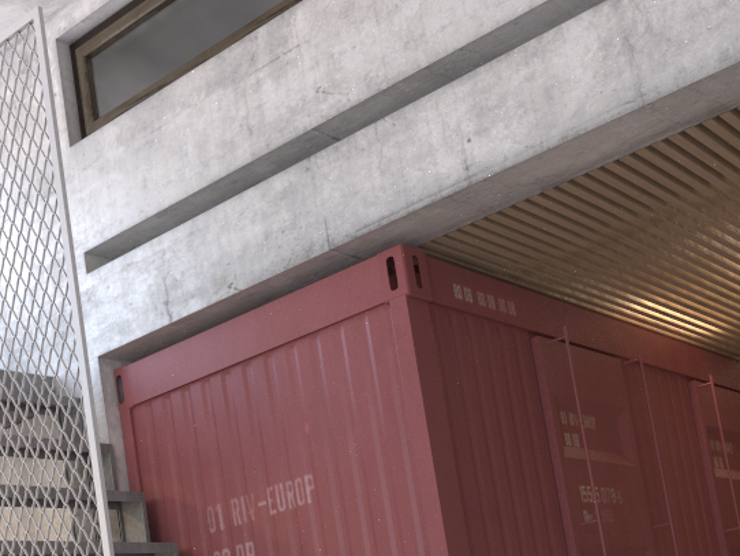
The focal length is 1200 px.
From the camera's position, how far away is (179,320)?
5953 millimetres

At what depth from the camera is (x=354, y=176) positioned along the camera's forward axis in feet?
17.6

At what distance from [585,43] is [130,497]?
2971 mm

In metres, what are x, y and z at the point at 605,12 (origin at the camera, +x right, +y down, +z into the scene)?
(0.88, -0.96, 4.71)

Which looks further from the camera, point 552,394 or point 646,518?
point 646,518

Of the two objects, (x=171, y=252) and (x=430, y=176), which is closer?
(x=430, y=176)

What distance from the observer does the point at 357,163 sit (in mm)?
5374

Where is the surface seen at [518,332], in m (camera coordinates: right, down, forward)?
(0.72, 0.26, 5.93)

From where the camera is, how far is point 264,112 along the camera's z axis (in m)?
5.78

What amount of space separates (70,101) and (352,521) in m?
2.92

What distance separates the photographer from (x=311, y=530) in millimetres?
5338

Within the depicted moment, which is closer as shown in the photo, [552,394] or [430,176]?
[430,176]

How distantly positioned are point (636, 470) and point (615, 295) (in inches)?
37.8

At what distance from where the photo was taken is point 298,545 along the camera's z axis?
538 centimetres

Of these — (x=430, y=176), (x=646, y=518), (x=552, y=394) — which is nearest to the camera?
(x=430, y=176)

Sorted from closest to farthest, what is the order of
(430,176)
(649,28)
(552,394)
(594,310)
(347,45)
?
1. (649,28)
2. (430,176)
3. (347,45)
4. (552,394)
5. (594,310)

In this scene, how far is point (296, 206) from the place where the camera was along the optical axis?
5.56m

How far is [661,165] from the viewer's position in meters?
5.07

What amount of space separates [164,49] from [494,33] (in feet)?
6.77

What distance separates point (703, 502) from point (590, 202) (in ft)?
8.50

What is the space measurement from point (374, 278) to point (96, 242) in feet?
5.89

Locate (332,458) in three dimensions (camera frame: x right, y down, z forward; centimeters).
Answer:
(-17, 79, 534)

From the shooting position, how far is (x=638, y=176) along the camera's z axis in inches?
203
